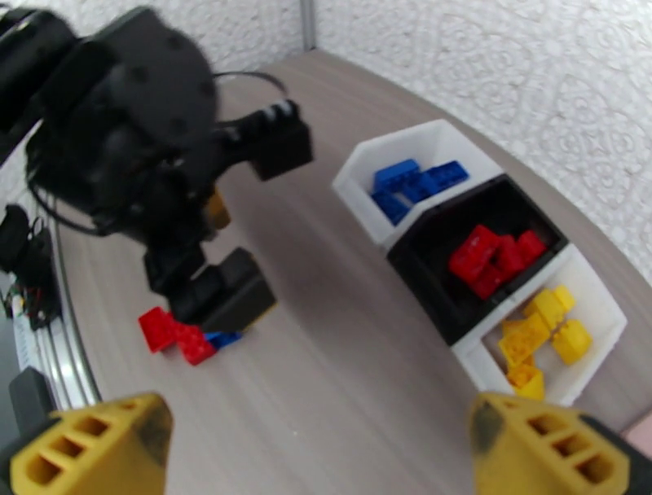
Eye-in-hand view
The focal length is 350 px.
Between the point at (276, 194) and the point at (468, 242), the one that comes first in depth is the point at (468, 242).
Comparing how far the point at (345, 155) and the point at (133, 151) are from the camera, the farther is the point at (345, 155).
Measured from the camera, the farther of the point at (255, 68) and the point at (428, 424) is the point at (255, 68).
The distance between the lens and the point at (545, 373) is 29.7 centimetres.
